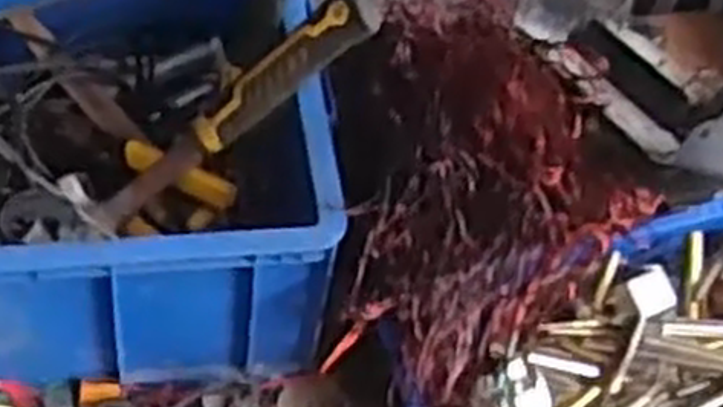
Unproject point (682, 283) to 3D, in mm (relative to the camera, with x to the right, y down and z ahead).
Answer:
(233, 59, 908)

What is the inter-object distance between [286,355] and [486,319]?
5.83 inches

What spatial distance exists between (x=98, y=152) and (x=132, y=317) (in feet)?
0.651

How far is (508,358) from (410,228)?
11.4 cm

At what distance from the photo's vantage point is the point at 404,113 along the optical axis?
0.812m

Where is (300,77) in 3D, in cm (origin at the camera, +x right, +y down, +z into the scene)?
(-4.2, -8.5, 82.4)

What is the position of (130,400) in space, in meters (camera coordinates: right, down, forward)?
(-0.166, 0.142, 0.866)

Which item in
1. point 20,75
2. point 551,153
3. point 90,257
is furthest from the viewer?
point 20,75

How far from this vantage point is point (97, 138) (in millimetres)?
961

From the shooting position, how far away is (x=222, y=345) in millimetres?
849

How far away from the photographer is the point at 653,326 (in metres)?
0.869

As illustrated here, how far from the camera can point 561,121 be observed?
828mm

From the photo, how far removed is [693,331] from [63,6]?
0.580 m

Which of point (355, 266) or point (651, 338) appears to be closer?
point (355, 266)

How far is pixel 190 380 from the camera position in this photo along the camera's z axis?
86.6 cm

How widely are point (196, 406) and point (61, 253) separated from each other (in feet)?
0.549

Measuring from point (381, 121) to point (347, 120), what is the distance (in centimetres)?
2.9

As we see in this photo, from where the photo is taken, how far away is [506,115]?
844 millimetres

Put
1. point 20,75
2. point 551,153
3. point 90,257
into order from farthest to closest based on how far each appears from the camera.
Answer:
point 20,75 → point 551,153 → point 90,257

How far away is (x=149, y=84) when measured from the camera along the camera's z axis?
1.008 m

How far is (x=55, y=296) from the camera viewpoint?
2.842 feet

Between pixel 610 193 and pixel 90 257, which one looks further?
pixel 610 193
